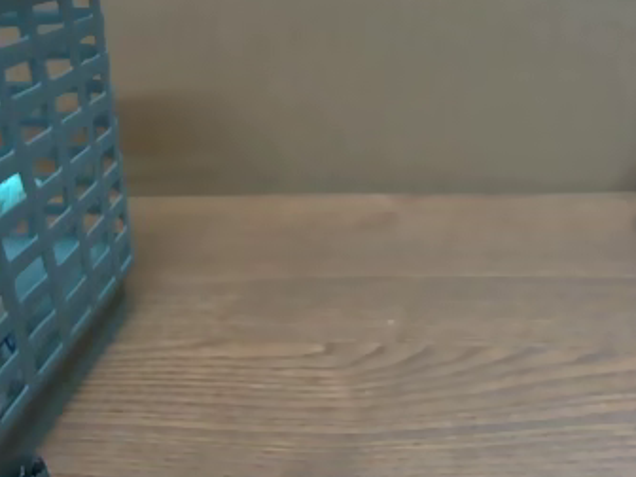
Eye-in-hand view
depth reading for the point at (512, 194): 0.595 meters
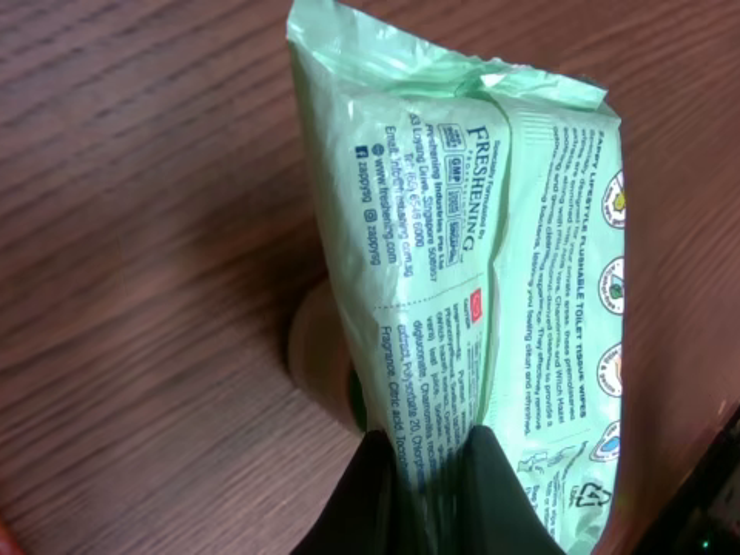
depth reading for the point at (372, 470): 0.076 meters
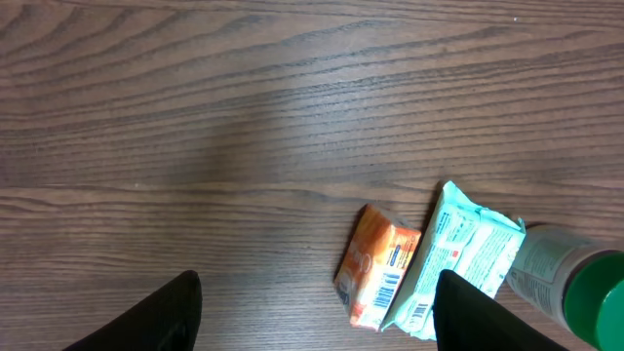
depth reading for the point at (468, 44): 0.238 meters
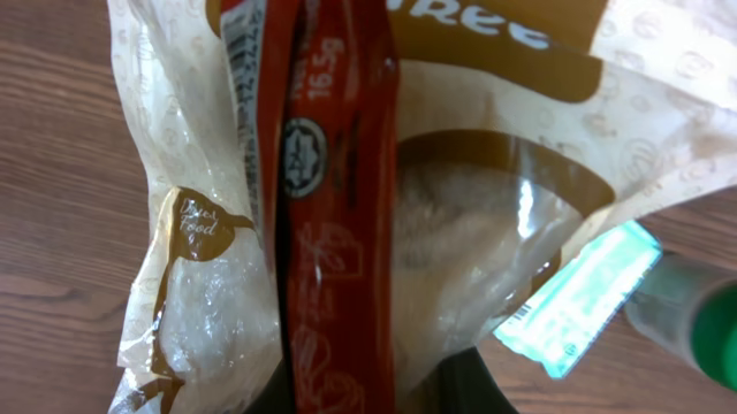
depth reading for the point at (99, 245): 0.267 meters
